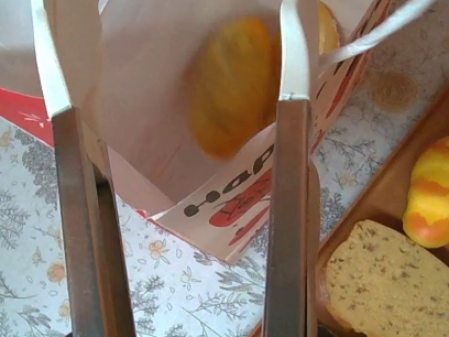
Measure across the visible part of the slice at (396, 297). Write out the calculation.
Physical size: about 8.1 cm
Opposite edges: (364, 336), (433, 254)
Apparent size = sqrt((433 - 364)^2 + (336 - 254)^2) = 107 px
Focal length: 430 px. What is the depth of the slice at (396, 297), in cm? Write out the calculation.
Depth = focal length * physical size / apparent size = 430 * 8.1 / 107 = 32.6 cm
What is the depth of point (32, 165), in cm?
45.8
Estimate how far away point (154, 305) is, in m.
0.40
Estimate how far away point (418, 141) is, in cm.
36.4
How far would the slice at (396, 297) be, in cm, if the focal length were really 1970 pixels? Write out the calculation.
Depth = focal length * physical size / apparent size = 1970 * 8.1 / 107 = 149.1 cm
